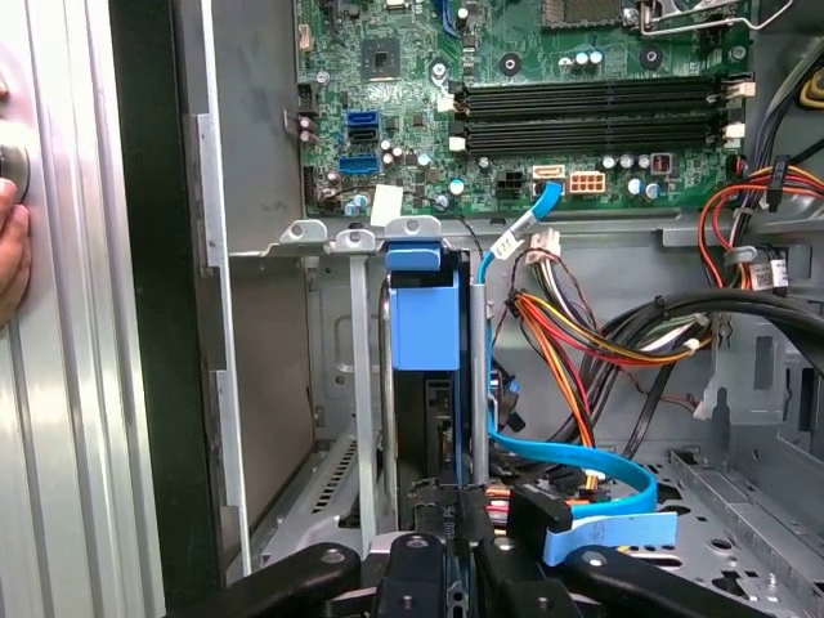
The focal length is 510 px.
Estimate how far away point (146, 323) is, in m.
0.151
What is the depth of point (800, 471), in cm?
23.4
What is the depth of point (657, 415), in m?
0.308
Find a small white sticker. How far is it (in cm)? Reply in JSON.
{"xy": [388, 205], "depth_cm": 24.4}
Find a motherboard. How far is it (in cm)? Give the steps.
Position in the image: (465, 103)
Edge pixels: (299, 108), (743, 108)
Apparent size = 743 - 299 = 444 px
Physical size ~ 23.2 cm
Distance from the camera = focal length * physical size / apparent size = 510 * 23.2 / 444 = 26.6 cm
